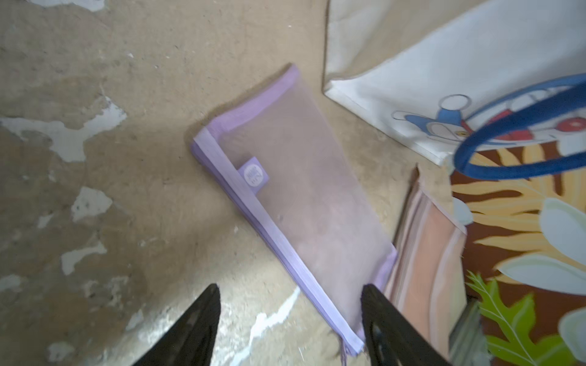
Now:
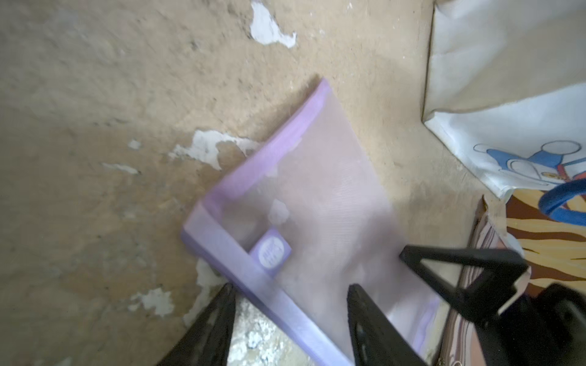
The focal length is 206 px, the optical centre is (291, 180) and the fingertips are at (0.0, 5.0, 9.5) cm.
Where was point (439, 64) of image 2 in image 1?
[336, 31]
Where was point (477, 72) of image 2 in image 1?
[369, 34]
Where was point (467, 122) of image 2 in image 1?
[370, 88]
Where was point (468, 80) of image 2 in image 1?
[362, 44]
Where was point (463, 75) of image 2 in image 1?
[358, 39]
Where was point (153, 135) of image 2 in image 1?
out of view
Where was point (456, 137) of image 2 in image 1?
[369, 106]
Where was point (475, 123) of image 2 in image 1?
[376, 87]
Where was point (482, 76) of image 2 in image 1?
[372, 37]
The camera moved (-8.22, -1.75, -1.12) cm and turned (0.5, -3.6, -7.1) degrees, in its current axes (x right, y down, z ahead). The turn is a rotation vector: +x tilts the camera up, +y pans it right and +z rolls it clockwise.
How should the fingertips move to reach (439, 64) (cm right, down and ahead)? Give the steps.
Same point in image 1: (336, 31)
Lens distortion: small
Corrected for the turn = (336, 31) rotated by (-0.5, 3.6, 7.1) degrees = (368, 39)
Shift in x = 368 - 439 = -71 px
Pixels from centre = 368 - 291 = 77 px
Depth = (focal length * move right - pixels from centre * move ahead) / shift = (206 * (-8.22) - 77 * (-1.12)) / (-71) = (-1693.32 - (-86.24)) / (-71) = -1607.08 / (-71) = 22.6 cm
Right of the camera ≈ 16.3 cm
Down from the camera ≈ -12.1 cm
Offset = (right, down, depth) - fingertips = (16.3, -12.1, 22.6) - (0.0, 5.0, 9.5) = (16.3, -17.1, 13.1) cm
Would closing now pinch that exact spot? no
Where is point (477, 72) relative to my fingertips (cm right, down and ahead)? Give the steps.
Same point in image 1: (369, 34)
Lens distortion: small
Corrected for the turn = (369, 34) rotated by (-0.5, 3.6, 7.1) degrees = (402, 44)
Shift in x = 402 - 477 = -75 px
Pixels from centre = 402 - 291 = 111 px
Depth = (focal length * move right - pixels from centre * move ahead) / shift = (206 * (-8.22) - 111 * (-1.12)) / (-75) = (-1693.32 - (-124.32)) / (-75) = -1569 / (-75) = 20.9 cm
Right of the camera ≈ 19.0 cm
Down from the camera ≈ -10.3 cm
Offset = (right, down, depth) - fingertips = (19.0, -10.3, 20.9) - (0.0, 5.0, 9.5) = (19.0, -15.3, 11.4) cm
Would closing now pinch that exact spot? no
